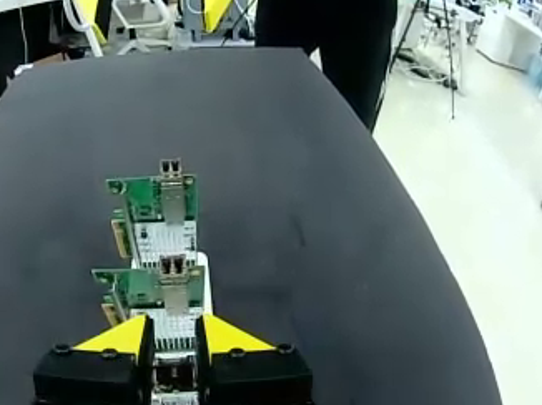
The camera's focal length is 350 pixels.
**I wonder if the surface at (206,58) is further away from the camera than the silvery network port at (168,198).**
Yes

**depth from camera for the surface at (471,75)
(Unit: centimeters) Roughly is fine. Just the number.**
301

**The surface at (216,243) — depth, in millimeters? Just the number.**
379

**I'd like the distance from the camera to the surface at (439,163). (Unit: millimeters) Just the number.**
1890

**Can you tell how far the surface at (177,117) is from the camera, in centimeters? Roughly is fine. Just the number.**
53

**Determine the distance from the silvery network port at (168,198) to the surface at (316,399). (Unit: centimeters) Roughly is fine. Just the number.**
22

